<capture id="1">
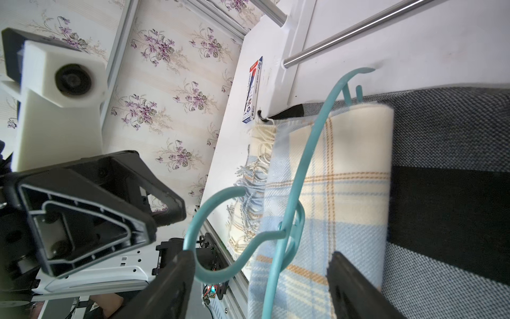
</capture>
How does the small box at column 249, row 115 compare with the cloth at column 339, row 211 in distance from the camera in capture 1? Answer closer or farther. Farther.
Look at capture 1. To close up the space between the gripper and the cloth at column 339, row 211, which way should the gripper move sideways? Right.
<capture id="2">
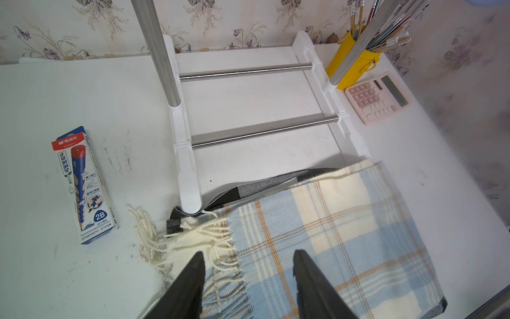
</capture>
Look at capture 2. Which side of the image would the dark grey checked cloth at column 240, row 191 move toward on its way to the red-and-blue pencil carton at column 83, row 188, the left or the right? Left.
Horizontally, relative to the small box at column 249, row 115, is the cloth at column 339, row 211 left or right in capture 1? Right.
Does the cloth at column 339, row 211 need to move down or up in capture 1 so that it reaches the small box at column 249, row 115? Up.
